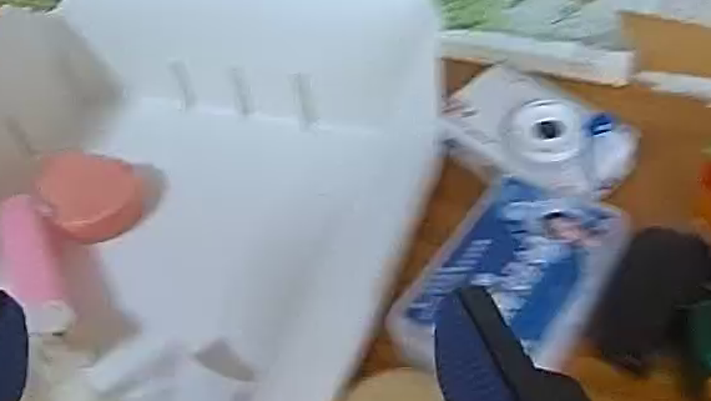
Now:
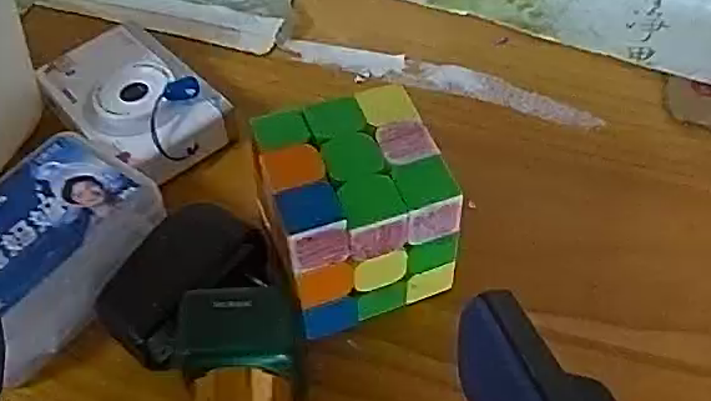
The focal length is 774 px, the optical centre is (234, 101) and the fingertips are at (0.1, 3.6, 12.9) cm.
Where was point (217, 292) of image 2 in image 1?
out of view
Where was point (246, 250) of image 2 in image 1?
[710, 262]
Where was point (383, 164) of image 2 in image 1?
out of view
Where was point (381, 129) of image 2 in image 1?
out of view
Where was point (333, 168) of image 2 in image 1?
out of view
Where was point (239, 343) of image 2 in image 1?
out of view
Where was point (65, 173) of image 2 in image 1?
[535, 211]
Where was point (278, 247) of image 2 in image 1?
out of view
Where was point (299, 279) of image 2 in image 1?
out of view
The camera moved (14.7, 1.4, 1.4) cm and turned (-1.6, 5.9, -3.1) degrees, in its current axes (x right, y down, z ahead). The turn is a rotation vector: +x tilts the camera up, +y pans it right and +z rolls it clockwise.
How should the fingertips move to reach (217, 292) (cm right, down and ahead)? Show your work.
In image 1: out of view, so can't triangulate
Estimated depth: about 22.4 cm
Right of the camera: about -0.5 cm
Down from the camera: about 5.7 cm
Offset = (right, down, depth) - fingertips = (-0.5, 5.7, 22.4) - (0.1, 3.6, 12.9) = (-0.6, 2.1, 9.5) cm
Between the fingers? no
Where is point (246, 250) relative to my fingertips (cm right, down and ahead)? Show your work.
In image 1: (710, 262)
Lens distortion: too large to triangulate
Estimated depth: about 25.3 cm
Right of the camera = (x - centre x) * depth / focal length = (246 - 234) * 25.3 / 774 = 0.4 cm
Down from the camera = (y - centre y) * depth / focal length = (250 - 101) * 25.3 / 774 = 4.9 cm
Offset = (right, down, depth) - fingertips = (0.4, 4.9, 25.3) - (0.1, 3.6, 12.9) = (0.3, 1.3, 12.4) cm
Between the fingers? no
